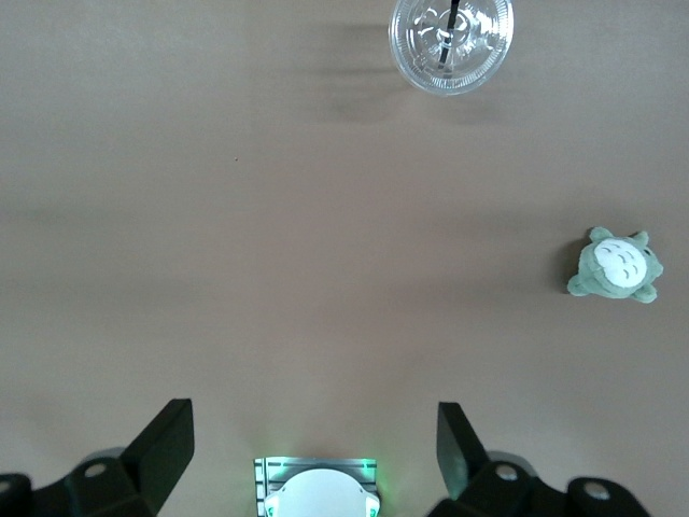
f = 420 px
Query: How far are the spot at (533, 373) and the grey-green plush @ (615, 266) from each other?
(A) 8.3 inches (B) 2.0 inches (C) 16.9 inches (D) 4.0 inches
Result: A
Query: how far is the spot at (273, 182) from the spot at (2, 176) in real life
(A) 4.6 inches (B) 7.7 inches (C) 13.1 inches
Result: C
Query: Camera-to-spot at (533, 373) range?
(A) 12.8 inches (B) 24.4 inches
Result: B
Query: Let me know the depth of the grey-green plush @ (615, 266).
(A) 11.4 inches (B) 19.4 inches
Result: B
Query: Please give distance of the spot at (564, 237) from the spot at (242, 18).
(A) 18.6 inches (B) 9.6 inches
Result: A
